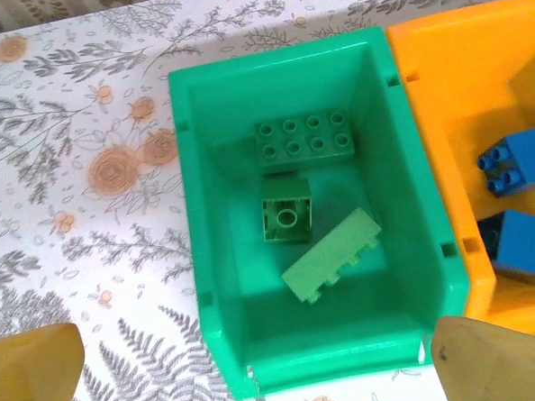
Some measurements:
<question>A speaker who always confuses left and right asks for 'the right one' of the larger blue brick near (508, 163) and the green brick near (356, 233) in this picture. Which do they actually want, the green brick near (356, 233) or the larger blue brick near (508, 163)?</question>
<answer>The green brick.</answer>
<question>Should an alarm that triggers when the larger blue brick near (508, 163) is right of the gripper in the camera view stay silent?</question>
<answer>No.</answer>
<question>Using screen coordinates where y increases downward, is the dy needed to move a cursor from the green brick near (356, 233) to the larger blue brick near (508, 163) negative or positive?</question>
<answer>Negative.</answer>
<question>I want a half-size crop that includes the green brick near (356, 233). Which half do I discard, left or right?</question>
<answer>Left.</answer>
